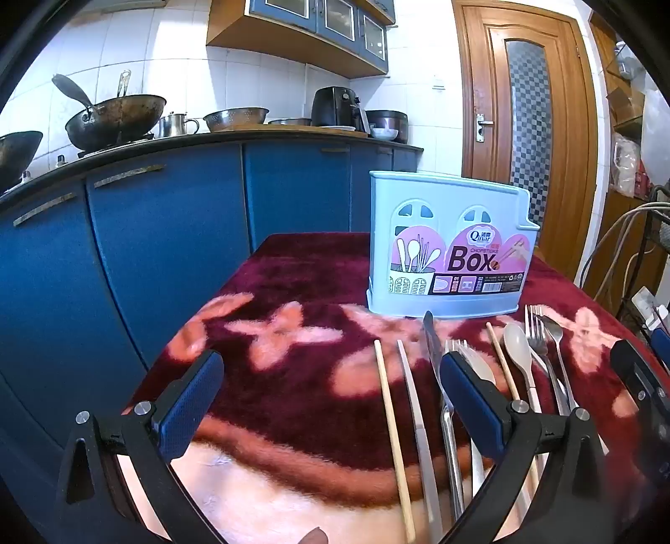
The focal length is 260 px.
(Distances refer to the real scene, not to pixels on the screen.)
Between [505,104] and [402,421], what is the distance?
1.672 metres

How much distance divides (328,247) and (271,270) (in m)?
0.123

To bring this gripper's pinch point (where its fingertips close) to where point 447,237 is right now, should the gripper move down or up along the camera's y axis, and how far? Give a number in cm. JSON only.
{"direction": "up", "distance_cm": 7.2}

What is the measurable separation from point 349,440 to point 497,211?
8.90 inches

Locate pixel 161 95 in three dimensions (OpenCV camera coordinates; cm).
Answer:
(-67.8, -72.1, 63.8)

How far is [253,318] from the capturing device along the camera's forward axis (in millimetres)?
243

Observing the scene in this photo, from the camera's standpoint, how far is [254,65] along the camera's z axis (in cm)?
89.6

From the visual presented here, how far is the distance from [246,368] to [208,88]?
1.184 m

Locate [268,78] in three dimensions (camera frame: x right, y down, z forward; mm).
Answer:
(-340, -1031, 991)

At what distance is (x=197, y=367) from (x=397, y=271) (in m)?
0.193

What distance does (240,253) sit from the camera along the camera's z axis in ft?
2.096

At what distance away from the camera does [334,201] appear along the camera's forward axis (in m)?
0.906

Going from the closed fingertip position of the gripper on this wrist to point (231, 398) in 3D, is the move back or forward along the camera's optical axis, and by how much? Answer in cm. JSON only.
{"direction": "forward", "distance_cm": 2.1}

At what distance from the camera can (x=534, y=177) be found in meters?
1.061

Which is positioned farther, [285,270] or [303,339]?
[285,270]

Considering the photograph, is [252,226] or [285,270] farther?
[252,226]

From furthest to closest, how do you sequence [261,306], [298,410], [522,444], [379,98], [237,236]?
[379,98], [237,236], [261,306], [298,410], [522,444]

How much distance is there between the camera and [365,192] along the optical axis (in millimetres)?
1058

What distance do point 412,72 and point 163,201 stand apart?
164.9 cm

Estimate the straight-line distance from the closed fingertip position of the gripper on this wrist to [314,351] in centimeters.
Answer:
7.7

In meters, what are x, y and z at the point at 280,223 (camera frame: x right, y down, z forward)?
(-0.158, -0.160, 0.727)

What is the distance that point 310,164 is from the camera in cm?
74.9

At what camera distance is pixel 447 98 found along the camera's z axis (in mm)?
1174

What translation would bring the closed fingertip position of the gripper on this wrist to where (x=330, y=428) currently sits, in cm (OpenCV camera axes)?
(-0.2, 5.5, 0.5)

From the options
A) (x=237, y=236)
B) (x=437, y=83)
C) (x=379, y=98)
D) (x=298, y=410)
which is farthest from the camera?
(x=379, y=98)

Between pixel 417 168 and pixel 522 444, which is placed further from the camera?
pixel 417 168

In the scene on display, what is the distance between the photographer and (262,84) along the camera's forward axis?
98.3cm
